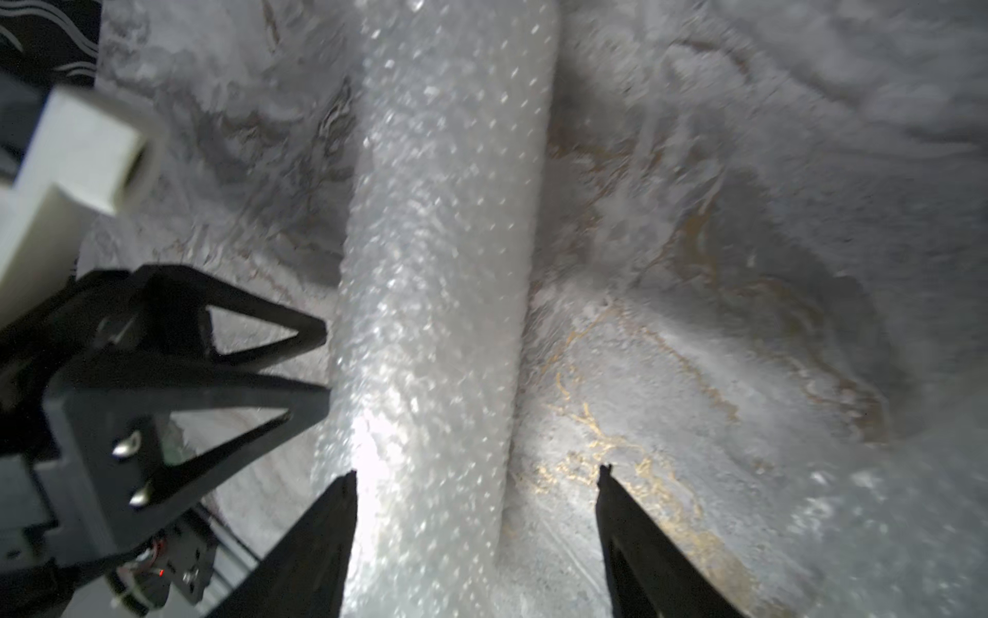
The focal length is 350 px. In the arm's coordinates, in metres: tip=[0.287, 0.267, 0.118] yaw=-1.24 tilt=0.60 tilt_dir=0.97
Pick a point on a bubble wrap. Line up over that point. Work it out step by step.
Bubble wrap: pixel (458, 61)
Where the gripper would land: (555, 402)
Error right in the picture ≈ -0.025 m
Error up in the picture ≈ 0.141 m
Picture right, in the arm's axes = (cos(yaw), sin(yaw)) = (cos(-1.24), sin(-1.24)) = (0.325, -0.946)
Picture up, in the arm's axes = (-sin(yaw), cos(yaw)) = (0.946, 0.325)
Move = error right × picture right + error up × picture up = -0.025 × (0.325, -0.946) + 0.141 × (0.946, 0.325) = (0.125, 0.069) m
Target = tip + move = (0.287, 0.267) + (0.125, 0.069) = (0.412, 0.336) m
Length of the move = √(0.125² + 0.069²) = 0.143 m
Already lined up (within 0.02 m)? 0.143 ≥ 0.02, so no
